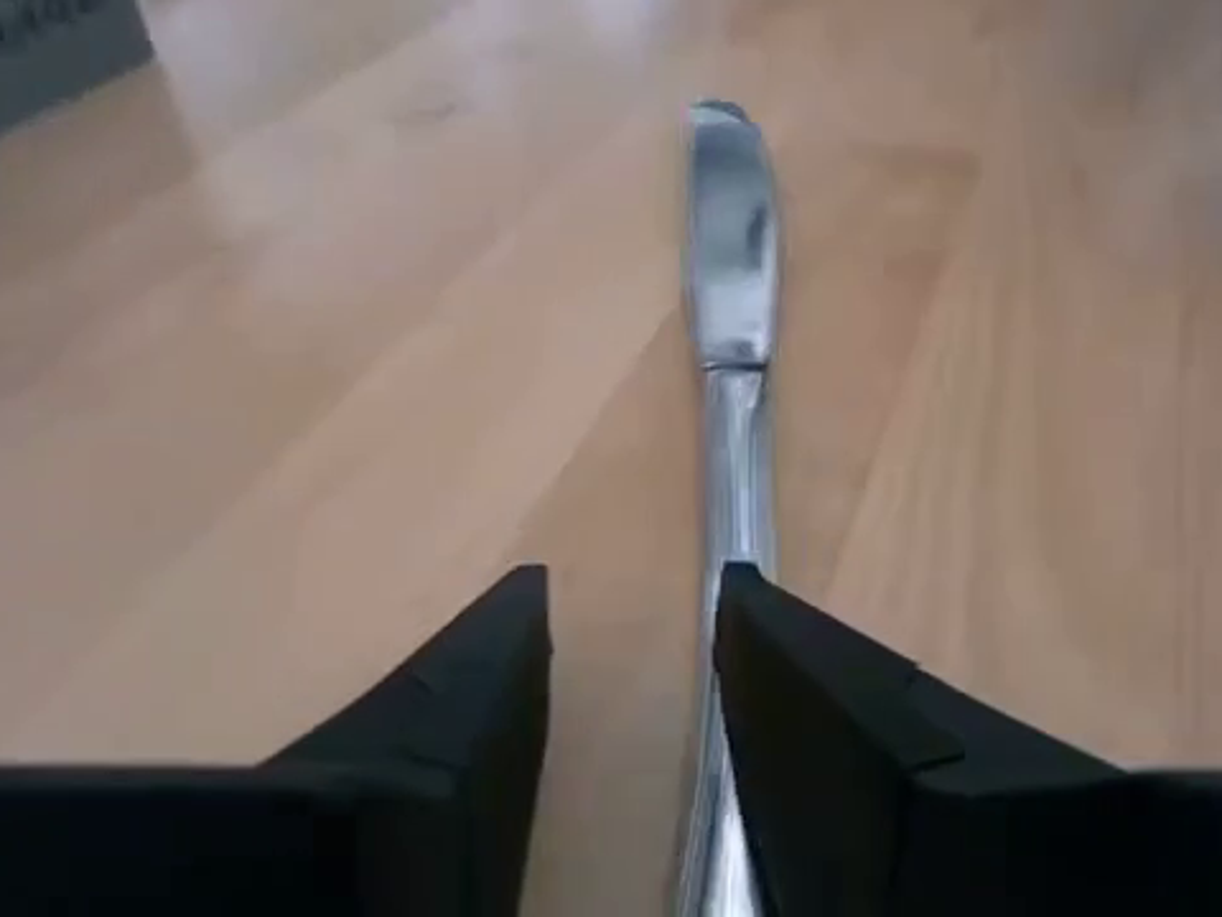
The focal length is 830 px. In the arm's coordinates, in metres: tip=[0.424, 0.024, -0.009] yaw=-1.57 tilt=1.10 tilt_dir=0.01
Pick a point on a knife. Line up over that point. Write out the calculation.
Knife: at (729, 268)
Where the gripper would land: (636, 679)
Offset right in the picture: about 0.025 m
Offset up in the picture: about 0.092 m
Picture right, in the arm's axes = (cos(yaw), sin(yaw)) = (cos(-1.57), sin(-1.57)) = (0.001, -1.000)
Picture up, in the arm's axes = (-sin(yaw), cos(yaw)) = (1.000, 0.001)
Move = offset right * picture right + offset up * picture up = 0.025 * (0.001, -1.000) + 0.092 * (1.000, 0.001) = (0.092, -0.025) m
Target = tip + move = (0.424, 0.024) + (0.092, -0.025) = (0.516, -0.001) m
Length of the move = sqrt(0.092^2 + (-0.025)^2) = 0.095 m
Lined up before the move (within 0.02 m)? 0.095 >= 0.02, so no
